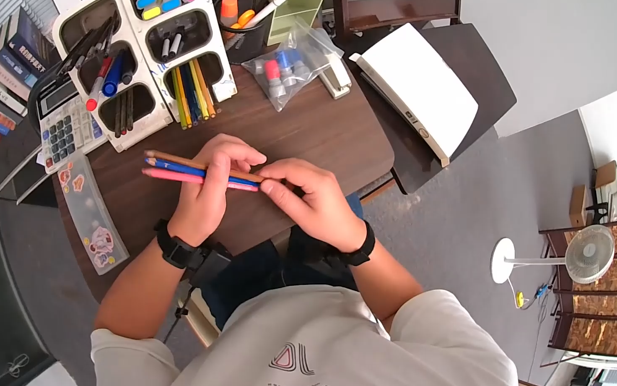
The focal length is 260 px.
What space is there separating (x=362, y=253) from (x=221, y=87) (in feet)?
1.007

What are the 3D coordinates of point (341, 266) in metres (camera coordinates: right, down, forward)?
(0.046, 0.105, 0.355)

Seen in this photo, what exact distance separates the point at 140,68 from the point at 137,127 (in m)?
0.088

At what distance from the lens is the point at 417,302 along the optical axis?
351mm

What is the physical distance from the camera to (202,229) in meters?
0.279

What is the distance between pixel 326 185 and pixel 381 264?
6.53 inches

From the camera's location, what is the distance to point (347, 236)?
0.331 meters

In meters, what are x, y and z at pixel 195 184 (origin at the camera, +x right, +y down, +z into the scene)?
(-0.122, -0.007, 0.259)

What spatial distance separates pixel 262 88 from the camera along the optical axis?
14.91 inches

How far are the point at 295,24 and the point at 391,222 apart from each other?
3.532ft

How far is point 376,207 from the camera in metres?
1.234

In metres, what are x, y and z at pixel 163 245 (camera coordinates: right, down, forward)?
(-0.176, 0.068, 0.275)

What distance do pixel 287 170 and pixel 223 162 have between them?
0.090 m

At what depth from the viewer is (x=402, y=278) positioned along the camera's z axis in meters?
0.389

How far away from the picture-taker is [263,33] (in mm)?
373

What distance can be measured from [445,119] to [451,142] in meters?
0.057

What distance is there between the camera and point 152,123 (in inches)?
12.26

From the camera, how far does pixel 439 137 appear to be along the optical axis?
0.539 meters
